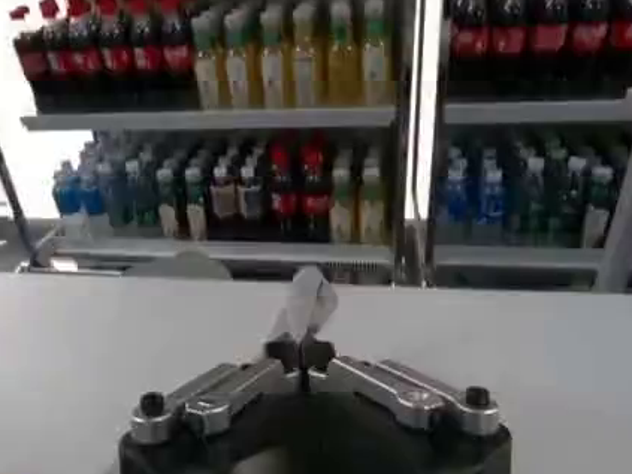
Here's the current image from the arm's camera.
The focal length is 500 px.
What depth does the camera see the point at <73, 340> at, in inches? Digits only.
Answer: 13.4
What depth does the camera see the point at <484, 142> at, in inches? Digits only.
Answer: 48.7
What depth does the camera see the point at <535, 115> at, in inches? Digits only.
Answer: 39.4
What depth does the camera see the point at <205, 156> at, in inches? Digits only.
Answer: 50.4
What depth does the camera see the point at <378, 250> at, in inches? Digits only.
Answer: 47.1
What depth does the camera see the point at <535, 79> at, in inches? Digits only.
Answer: 40.2
